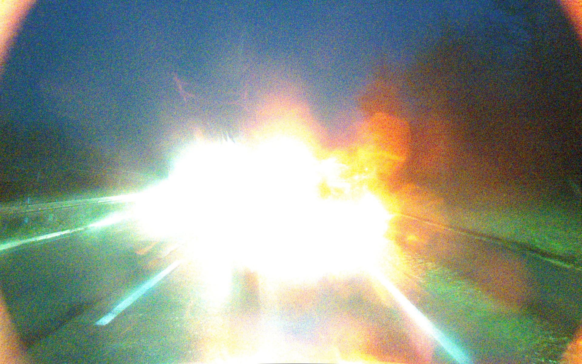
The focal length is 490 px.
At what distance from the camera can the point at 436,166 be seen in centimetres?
2816

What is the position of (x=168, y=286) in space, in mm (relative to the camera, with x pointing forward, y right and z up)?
(7109, -1841, -1483)

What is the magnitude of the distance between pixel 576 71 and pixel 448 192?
36.4ft

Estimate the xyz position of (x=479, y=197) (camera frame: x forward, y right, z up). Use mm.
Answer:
(20250, 7616, -708)

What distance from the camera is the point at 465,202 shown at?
68.6 ft

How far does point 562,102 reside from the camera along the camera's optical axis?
49.9 ft

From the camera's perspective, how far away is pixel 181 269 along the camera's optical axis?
823 cm

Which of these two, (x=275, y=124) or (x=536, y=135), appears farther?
(x=536, y=135)

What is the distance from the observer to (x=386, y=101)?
39162 mm

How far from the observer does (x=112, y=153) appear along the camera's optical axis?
105 ft

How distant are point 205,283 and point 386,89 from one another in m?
34.7

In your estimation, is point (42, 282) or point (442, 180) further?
point (442, 180)

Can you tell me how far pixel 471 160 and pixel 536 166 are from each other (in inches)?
217

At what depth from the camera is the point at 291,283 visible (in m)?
6.37

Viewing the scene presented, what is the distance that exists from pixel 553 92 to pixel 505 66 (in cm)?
463

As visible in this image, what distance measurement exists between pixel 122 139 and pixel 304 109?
1098 inches

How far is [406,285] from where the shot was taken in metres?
7.41

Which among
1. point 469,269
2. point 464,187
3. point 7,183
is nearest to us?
point 469,269

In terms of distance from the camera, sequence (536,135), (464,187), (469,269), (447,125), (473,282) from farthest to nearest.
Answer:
(447,125), (464,187), (536,135), (469,269), (473,282)

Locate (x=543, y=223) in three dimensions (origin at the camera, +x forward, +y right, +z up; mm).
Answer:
(13819, 6980, -1194)

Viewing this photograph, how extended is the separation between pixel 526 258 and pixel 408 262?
2497 mm

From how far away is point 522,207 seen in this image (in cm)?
1627

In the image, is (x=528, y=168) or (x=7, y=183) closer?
(x=528, y=168)
